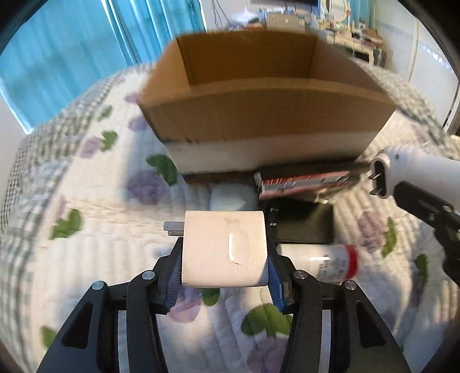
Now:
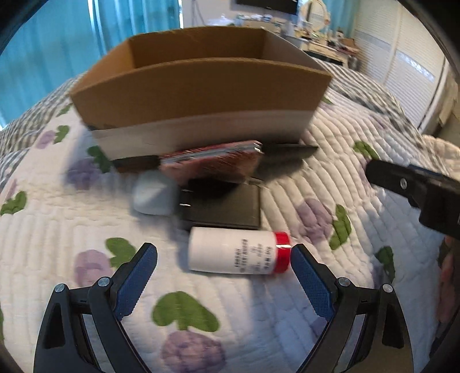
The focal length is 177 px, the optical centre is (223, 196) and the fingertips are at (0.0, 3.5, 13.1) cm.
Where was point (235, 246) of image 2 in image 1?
[319, 261]
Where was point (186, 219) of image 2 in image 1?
[274, 237]
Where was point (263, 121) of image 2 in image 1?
[332, 142]
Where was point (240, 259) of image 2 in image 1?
[321, 272]
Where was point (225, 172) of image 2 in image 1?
[304, 193]
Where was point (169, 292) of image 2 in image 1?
[257, 305]
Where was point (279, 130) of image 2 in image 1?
[343, 149]
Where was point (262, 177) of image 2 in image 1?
[328, 191]
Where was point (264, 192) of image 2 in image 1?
[334, 208]
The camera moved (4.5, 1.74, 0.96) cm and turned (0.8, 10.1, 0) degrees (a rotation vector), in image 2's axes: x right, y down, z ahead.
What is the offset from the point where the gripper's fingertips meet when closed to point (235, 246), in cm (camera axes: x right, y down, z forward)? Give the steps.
Match in image 1: (319, 261)
Lens distortion: too large to triangulate
Depth ~ 12.1 cm
Right of the camera = (x - centre x) * depth / focal length = (235 - 223) * 12.1 / 177 = 0.8 cm
Down from the camera = (y - centre y) * depth / focal length = (246 - 196) * 12.1 / 177 = 3.4 cm
From the fingertips = (right, down, depth) - fingertips = (0.8, 3.4, 12.1) - (0.0, 3.5, 13.1) = (0.8, -0.1, -1.0) cm
Would closing now pinch that exact spot? yes
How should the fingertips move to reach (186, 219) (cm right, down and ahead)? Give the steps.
Match in image 1: (274, 237)
Lens distortion: small
Without the rotation = (274, 237) rotated by (-0.8, -10.1, 0) degrees = (242, 238)
Disparity in x = 242 - 186 = 56 px
Pixels from centre = 242 - 223 = 19 px
Depth = (focal length * move right - pixels from centre * move ahead) / disparity = (177 * 4.5 - 19 * 0.96) / 56 = (796.5 - 18.24) / 56 = 778.26 / 56 = 13.9 cm
Right of the camera = (x - centre x) * depth / focal length = (186 - 223) * 13.9 / 177 = -2.9 cm
Down from the camera = (y - centre y) * depth / focal length = (219 - 196) * 13.9 / 177 = 1.8 cm
From the fingertips = (right, down, depth) - fingertips = (-2.9, 1.8, 13.9) - (0.0, 3.5, 13.1) = (-2.9, -1.7, 0.8) cm
Would closing now pinch that exact spot? maybe
